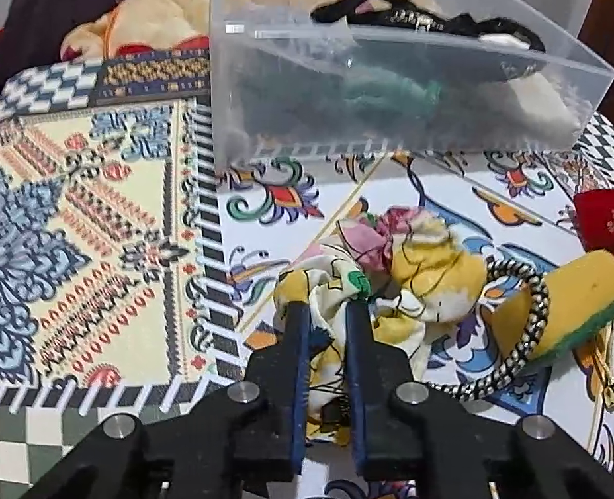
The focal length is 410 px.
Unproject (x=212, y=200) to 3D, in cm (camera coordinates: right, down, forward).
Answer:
(-4.4, -2.2, 18.6)

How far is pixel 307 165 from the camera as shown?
0.207 meters

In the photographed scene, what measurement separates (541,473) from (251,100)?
0.167 metres

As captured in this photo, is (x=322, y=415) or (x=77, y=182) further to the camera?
(x=77, y=182)

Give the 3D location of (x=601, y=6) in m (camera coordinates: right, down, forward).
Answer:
(1.643, -1.322, 1.517)

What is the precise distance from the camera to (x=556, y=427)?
63 millimetres

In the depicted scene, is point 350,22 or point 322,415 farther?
point 350,22

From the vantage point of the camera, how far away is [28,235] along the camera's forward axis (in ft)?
0.521

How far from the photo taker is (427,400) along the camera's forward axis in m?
0.077

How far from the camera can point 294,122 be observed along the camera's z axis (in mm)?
185

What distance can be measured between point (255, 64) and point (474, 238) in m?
0.130

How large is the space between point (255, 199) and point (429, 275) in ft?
0.295

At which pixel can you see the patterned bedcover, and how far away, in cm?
[65, 207], 17.2 cm

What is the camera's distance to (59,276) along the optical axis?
0.150 meters

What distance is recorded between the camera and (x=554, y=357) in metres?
0.129

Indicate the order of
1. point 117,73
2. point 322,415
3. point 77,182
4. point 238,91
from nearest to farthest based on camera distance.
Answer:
point 322,415 → point 238,91 → point 77,182 → point 117,73

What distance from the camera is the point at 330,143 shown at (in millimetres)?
203

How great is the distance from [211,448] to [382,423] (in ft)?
0.110
